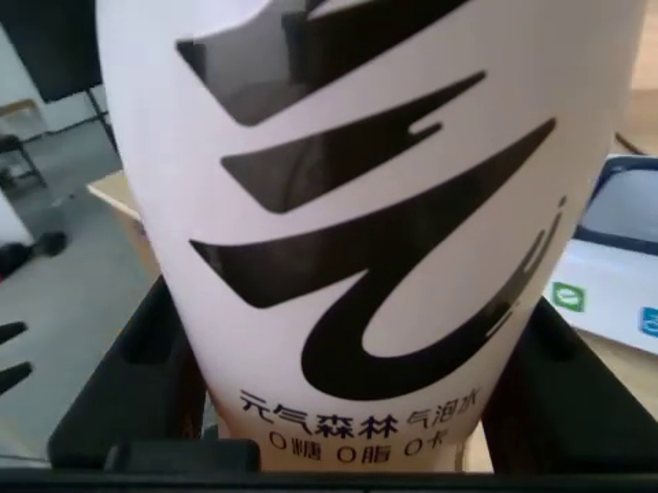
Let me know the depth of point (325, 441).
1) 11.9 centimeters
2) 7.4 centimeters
2)
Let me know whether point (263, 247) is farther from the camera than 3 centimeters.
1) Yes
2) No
1)
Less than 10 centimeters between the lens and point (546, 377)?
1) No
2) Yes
2)
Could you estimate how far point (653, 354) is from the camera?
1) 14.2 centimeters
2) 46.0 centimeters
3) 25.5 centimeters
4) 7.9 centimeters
3)
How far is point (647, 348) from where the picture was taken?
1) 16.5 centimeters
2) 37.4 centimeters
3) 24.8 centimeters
3)
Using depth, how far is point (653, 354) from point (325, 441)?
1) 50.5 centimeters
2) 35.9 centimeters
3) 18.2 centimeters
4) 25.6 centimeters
4)
